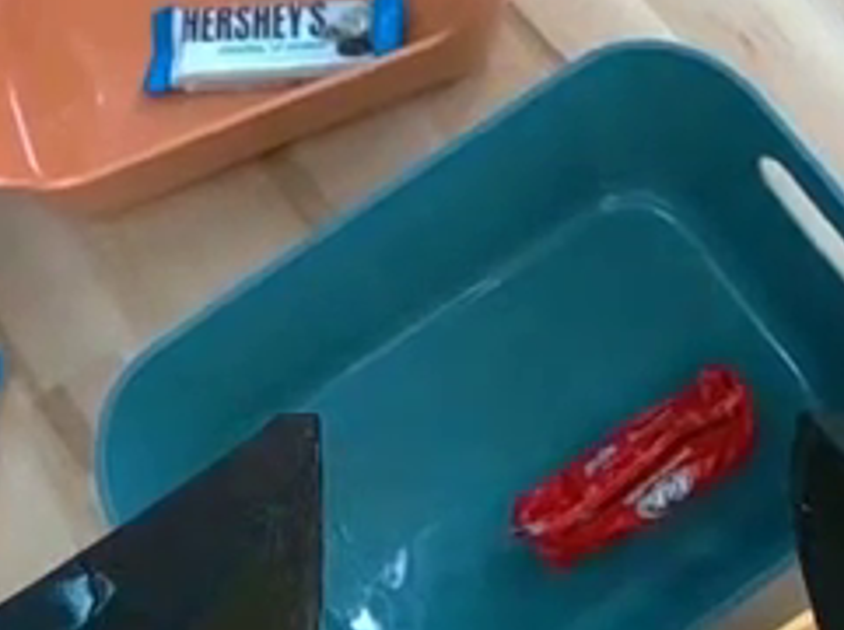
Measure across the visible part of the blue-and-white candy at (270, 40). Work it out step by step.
True size ~ 9.1 cm
Edge pixels: (152, 53), (403, 26)
Size in pixels = sqrt((403 - 152)**2 + (53 - 26)**2) = 252 px
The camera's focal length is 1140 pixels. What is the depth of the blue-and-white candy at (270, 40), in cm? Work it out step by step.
Distance = focal length * true size / size in pixels = 1140 * 9.1 / 252 = 41.2 cm
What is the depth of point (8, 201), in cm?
40.2
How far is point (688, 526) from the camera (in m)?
0.348
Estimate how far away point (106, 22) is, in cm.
41.3
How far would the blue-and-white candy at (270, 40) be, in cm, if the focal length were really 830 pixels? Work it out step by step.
Distance = focal length * true size / size in pixels = 830 * 9.1 / 252 = 30.0 cm
